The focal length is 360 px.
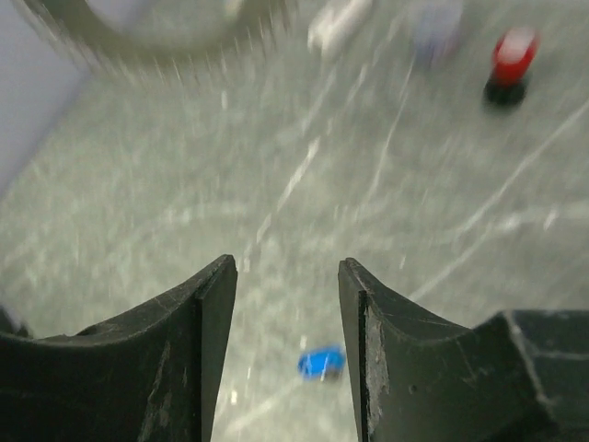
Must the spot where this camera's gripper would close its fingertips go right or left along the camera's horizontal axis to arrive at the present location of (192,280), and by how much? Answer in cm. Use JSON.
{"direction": "left", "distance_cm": 3.1}

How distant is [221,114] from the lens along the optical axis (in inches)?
20.84

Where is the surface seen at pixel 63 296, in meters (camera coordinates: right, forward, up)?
(-0.343, 0.516, -0.112)

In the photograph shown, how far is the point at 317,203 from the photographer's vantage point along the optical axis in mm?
425

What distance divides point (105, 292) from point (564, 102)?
0.594m

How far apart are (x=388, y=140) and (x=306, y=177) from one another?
0.107 meters

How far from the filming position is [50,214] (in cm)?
58.9

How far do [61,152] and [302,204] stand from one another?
0.485m

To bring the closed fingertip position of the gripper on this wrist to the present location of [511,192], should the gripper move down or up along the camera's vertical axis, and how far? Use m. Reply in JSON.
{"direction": "up", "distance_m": 0.042}

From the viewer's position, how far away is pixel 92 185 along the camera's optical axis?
57.6 centimetres

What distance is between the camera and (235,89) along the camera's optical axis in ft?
1.764

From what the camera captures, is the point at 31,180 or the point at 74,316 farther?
the point at 31,180

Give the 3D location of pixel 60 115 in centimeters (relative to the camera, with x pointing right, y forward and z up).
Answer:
(-45.7, 67.9, 19.5)

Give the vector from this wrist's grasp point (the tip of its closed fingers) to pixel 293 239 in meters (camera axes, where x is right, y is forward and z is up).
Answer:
(-0.006, 0.271, -0.008)

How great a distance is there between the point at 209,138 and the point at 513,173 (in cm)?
38.7

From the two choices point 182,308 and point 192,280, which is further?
point 192,280

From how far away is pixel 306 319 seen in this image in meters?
0.383

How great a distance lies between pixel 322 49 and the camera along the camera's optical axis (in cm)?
48.7

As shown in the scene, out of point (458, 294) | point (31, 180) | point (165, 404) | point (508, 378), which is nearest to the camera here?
point (508, 378)

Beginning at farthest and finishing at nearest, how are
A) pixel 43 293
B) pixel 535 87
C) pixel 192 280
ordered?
pixel 43 293 > pixel 535 87 > pixel 192 280

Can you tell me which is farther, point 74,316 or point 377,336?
point 74,316

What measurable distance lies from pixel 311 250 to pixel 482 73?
0.282 metres

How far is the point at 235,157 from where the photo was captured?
0.492m

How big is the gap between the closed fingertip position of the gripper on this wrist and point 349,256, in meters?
0.249

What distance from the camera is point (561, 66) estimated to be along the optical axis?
38.1 centimetres

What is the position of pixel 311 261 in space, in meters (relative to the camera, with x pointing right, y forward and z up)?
(0.011, 0.403, -0.047)

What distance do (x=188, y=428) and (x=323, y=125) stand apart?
414 millimetres
